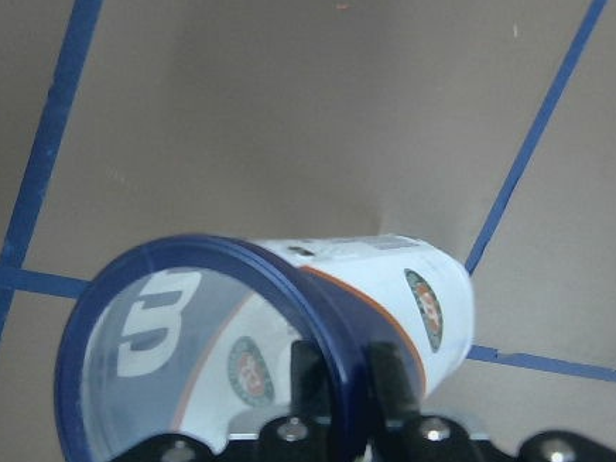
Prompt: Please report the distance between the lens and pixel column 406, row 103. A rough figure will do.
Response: ~32 centimetres.

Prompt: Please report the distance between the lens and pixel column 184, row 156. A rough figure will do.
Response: ~29 centimetres.

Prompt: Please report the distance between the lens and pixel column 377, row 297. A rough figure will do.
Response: ~19 centimetres.

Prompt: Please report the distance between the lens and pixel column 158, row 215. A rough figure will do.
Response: ~29 centimetres.

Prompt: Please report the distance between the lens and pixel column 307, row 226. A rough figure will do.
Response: ~33 centimetres.

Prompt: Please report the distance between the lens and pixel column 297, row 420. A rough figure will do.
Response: ~12 centimetres.

